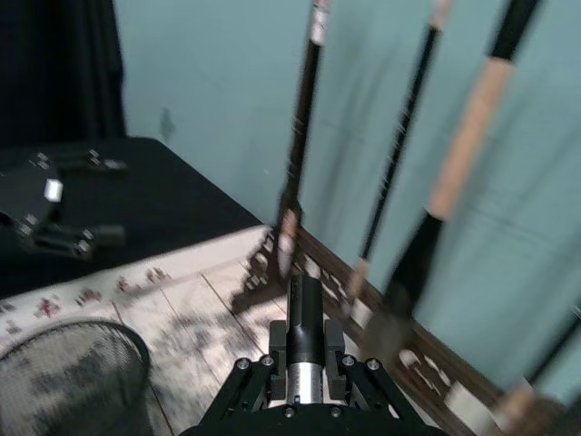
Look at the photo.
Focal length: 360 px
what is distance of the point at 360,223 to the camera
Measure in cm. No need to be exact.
Roughly 42 cm.
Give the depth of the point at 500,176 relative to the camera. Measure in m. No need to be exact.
I'd say 0.30 m.
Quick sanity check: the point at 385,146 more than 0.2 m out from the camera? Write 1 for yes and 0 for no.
1
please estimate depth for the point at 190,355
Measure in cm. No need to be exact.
34 cm from the camera.
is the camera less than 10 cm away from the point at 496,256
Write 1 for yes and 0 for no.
0
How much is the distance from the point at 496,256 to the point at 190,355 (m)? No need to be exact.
Estimated: 0.29 m.
